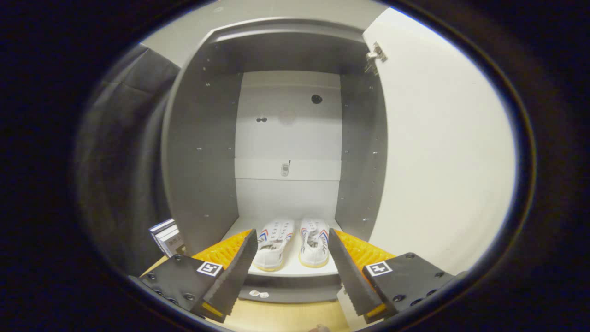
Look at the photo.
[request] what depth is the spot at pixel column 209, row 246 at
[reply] 10.4 inches
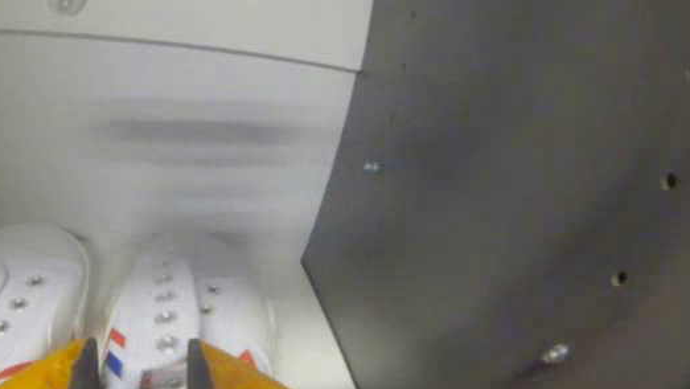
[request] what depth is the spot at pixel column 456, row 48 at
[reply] 6.8 inches
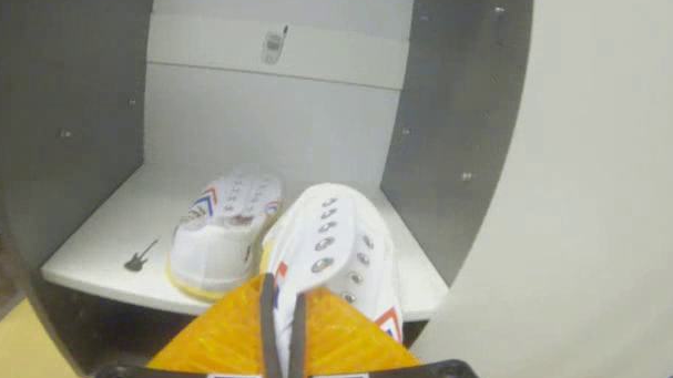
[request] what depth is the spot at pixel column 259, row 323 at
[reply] 4.5 inches
